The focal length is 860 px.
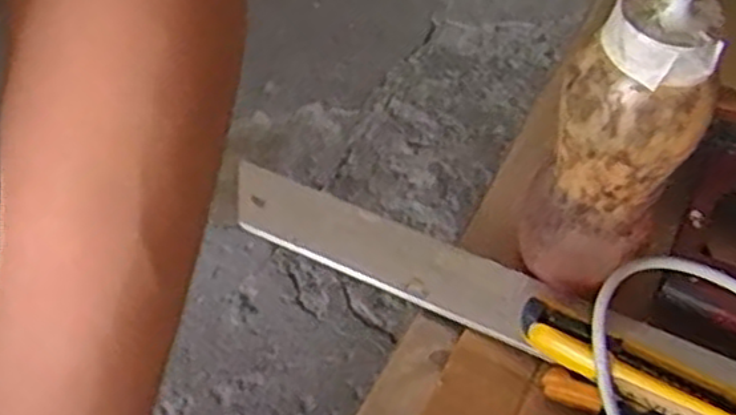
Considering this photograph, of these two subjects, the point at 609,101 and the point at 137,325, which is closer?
the point at 137,325

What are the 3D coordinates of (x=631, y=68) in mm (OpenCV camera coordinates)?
(98, -51, 317)

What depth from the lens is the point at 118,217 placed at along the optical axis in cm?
25.9

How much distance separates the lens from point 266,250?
1357 mm

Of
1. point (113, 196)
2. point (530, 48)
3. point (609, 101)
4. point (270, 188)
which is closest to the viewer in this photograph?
point (113, 196)

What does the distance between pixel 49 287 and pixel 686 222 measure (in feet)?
0.99

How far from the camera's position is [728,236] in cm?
42.6

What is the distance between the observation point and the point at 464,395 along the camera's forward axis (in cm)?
39.9

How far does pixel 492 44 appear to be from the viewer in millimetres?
1668

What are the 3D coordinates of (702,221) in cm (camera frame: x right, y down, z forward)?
(16.7, 0.7, 42.7)

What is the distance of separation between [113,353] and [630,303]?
9.92 inches

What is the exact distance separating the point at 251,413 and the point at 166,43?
1012 millimetres

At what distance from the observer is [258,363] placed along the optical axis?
1262mm

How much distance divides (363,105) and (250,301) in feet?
1.45

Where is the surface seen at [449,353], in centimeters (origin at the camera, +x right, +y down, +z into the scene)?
(3.9, 6.9, 41.1)

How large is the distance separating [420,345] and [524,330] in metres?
0.05

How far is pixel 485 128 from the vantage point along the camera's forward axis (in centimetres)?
155.7

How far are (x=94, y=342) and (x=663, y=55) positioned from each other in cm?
21.5

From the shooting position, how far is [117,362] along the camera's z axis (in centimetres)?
26.3

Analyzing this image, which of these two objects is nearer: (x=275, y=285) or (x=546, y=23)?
(x=275, y=285)

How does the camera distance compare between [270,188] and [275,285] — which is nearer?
[270,188]

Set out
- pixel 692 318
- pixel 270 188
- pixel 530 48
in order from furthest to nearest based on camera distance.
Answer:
pixel 530 48 > pixel 270 188 > pixel 692 318

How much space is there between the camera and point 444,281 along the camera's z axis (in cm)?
42.5
